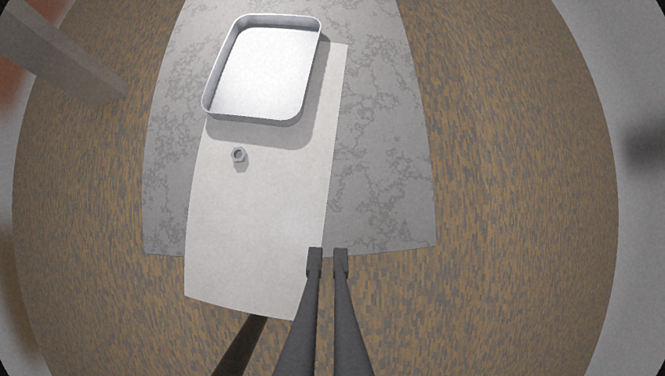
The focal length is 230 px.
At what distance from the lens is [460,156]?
1.333m

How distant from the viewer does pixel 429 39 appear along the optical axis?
141.3 cm

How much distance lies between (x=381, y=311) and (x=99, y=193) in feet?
7.133

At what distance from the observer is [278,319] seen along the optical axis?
3.832 ft

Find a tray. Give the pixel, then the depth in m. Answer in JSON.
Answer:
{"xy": [263, 70], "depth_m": 0.408}

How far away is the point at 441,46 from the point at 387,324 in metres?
1.979

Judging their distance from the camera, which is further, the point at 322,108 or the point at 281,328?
the point at 281,328

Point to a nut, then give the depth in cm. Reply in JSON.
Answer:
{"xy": [236, 151], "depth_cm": 38.6}

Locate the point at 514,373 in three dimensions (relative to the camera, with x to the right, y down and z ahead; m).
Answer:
(1.726, 1.763, 1.212)

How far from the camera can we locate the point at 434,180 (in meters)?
1.304

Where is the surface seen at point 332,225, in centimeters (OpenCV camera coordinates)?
(0.1, 6.3, 39.3)

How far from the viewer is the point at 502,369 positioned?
3.975 feet

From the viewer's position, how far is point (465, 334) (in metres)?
1.227

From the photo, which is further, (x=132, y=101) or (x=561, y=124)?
(x=561, y=124)

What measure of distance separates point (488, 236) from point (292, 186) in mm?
1477

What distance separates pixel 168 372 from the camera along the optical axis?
41.18 inches

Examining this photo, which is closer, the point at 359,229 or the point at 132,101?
the point at 359,229

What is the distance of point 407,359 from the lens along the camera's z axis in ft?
3.897

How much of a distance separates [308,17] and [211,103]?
26.8 cm
